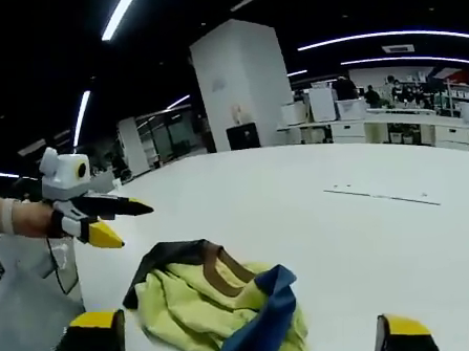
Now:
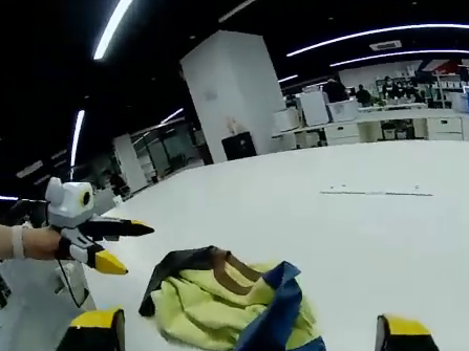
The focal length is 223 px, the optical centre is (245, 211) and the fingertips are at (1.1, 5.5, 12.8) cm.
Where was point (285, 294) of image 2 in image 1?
[278, 302]
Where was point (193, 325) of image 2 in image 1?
[176, 325]
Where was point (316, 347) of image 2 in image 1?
out of view
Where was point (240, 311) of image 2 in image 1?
[228, 315]
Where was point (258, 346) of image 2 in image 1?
out of view
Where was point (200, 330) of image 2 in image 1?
[183, 331]
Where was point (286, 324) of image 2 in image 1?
[276, 336]
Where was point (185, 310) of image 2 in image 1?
[169, 308]
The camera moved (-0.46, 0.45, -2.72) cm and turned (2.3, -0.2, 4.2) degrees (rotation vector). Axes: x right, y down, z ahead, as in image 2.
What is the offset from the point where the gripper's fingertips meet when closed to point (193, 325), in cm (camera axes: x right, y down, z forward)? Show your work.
Same point in image 1: (176, 325)
Lens distortion: too large to triangulate
Estimated depth ≈ 25.7 cm
Right of the camera ≈ -6.8 cm
Down from the camera ≈ 14.8 cm
From the fingertips = (right, down, depth) − fingertips = (-6.8, 14.8, 25.7) − (1.1, 5.5, 12.8) = (-7.9, 9.3, 12.9) cm
Would the fingertips close on that exact spot? no
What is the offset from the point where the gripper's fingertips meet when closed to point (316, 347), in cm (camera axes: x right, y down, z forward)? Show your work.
Same point in image 1: out of view, so can't triangulate
Estimated depth ≈ 17.4 cm
Right of the camera ≈ 6.7 cm
Down from the camera ≈ 12.8 cm
From the fingertips = (right, down, depth) − fingertips = (6.7, 12.8, 17.4) − (1.1, 5.5, 12.8) = (5.6, 7.3, 4.6) cm
Would the fingertips close on that exact spot? no
